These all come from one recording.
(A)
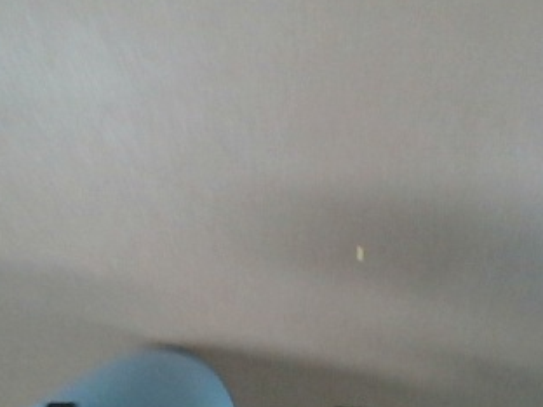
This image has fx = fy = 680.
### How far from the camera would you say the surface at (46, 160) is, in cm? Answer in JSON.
{"result_cm": 26.2}

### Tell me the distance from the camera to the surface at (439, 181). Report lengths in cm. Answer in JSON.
{"result_cm": 25.9}

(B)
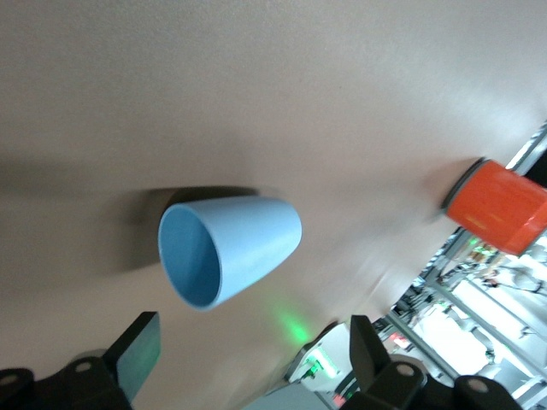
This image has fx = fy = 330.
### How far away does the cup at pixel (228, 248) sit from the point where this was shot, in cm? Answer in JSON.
{"result_cm": 21.1}

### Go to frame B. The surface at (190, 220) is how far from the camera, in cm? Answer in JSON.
{"result_cm": 24.8}

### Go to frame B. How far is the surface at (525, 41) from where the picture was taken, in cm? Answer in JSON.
{"result_cm": 53.4}

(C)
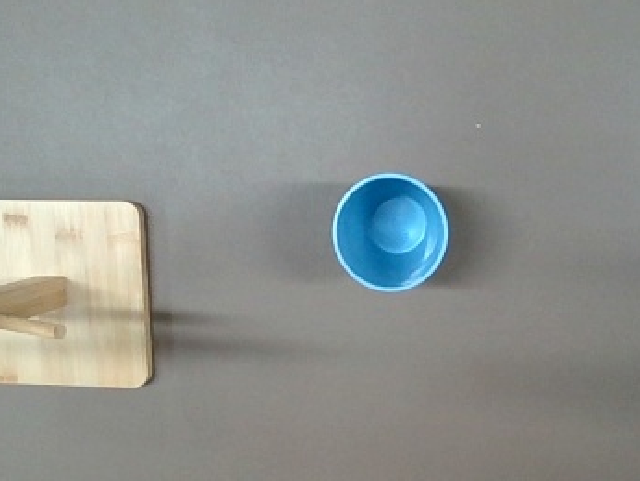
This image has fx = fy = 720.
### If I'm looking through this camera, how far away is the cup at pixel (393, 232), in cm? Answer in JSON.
{"result_cm": 58.6}

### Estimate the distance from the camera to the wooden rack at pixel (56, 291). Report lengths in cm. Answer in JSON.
{"result_cm": 59.9}

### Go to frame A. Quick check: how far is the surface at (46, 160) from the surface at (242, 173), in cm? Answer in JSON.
{"result_cm": 7.7}

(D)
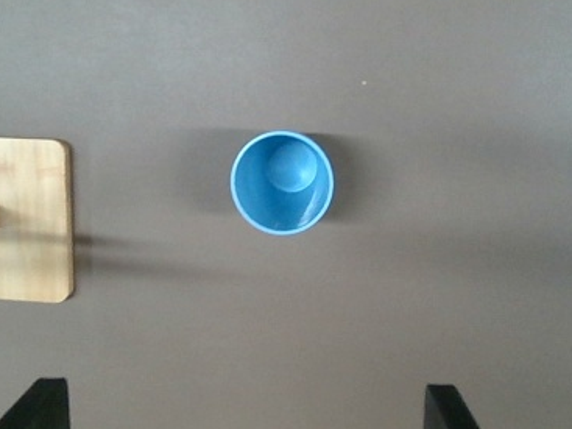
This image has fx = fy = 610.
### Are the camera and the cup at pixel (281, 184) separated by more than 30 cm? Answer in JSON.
{"result": true}

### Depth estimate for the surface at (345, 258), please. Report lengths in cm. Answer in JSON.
{"result_cm": 57.4}

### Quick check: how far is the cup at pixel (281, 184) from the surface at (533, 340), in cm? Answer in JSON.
{"result_cm": 28.2}

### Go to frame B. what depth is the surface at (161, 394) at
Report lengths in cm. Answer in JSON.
{"result_cm": 44.6}

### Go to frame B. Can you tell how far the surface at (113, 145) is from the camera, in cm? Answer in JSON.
{"result_cm": 19.2}

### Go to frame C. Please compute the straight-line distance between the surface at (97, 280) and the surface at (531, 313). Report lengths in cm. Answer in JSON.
{"result_cm": 36.5}

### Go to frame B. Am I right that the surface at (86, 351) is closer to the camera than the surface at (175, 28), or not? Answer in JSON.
{"result": false}

